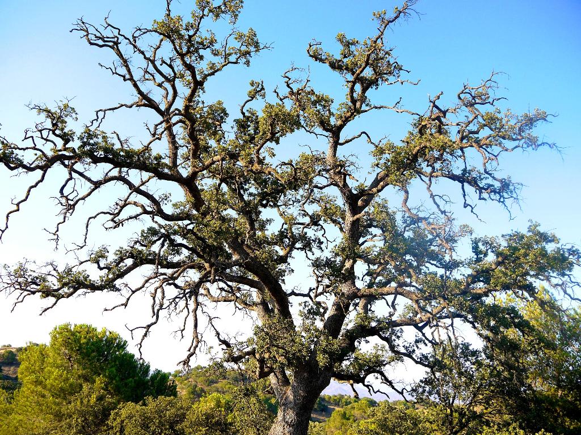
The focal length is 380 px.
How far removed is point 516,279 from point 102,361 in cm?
2619

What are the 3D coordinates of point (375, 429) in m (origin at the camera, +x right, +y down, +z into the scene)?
(3.09, 7.69, 13.58)

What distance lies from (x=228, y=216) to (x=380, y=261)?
4.98 metres

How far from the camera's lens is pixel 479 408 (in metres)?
12.3

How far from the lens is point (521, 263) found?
35.3 feet

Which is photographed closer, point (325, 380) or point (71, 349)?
point (325, 380)

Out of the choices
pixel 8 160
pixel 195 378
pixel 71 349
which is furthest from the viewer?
pixel 195 378

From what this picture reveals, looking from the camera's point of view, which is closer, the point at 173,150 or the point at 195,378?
the point at 173,150

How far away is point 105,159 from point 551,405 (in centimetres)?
1706

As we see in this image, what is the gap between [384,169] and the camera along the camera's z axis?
1096 cm

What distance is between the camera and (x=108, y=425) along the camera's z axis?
14781 millimetres

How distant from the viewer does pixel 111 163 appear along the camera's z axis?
877 centimetres

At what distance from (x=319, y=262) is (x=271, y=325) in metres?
2.45

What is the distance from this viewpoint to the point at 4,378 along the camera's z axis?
42.6 m

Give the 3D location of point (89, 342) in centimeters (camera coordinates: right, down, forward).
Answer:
(-1396, 871, 2611)

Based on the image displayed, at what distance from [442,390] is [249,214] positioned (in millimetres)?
7613

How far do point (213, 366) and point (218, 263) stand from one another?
2.58m

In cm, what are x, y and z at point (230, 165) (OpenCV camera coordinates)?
(-174, -151, 1080)

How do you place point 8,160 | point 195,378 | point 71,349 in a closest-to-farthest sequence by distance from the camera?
point 8,160, point 71,349, point 195,378

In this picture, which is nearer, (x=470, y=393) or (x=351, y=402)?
(x=470, y=393)

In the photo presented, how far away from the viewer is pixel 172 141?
10.2 meters

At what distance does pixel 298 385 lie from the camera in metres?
10.5

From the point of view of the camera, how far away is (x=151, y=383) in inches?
1073
